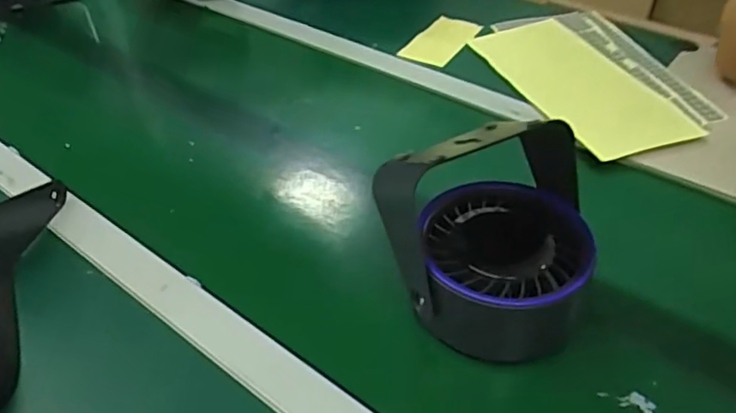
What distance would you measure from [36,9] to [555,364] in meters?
1.019

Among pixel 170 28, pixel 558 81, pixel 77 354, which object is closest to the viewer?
pixel 77 354

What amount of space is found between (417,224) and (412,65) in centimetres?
40.5

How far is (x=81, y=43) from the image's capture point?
1.073 m

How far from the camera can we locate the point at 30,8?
3.305 ft

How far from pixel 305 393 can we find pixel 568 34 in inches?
26.27

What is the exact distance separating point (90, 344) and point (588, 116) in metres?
0.817

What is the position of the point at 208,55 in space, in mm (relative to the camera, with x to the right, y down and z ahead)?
(-291, -277, 1073)

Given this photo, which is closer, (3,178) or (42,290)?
(42,290)

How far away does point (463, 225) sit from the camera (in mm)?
489

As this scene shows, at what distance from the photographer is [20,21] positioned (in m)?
1.029

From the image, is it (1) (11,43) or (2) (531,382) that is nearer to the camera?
(2) (531,382)

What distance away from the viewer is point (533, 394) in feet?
1.472

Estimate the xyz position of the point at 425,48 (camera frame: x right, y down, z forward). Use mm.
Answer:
(87, -242, 897)

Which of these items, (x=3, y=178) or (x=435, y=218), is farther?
(x=3, y=178)

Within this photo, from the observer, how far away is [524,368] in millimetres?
449

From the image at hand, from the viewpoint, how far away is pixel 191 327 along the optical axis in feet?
1.587

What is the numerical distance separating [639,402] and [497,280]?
13.4 cm

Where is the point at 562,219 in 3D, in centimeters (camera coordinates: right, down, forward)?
(15.7, 1.1, 47.4)

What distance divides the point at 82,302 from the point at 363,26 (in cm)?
73.9

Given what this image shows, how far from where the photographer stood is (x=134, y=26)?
1103 millimetres

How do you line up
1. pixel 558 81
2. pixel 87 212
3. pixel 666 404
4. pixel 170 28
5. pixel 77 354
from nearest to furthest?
pixel 666 404
pixel 77 354
pixel 87 212
pixel 558 81
pixel 170 28

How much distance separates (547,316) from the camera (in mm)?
445
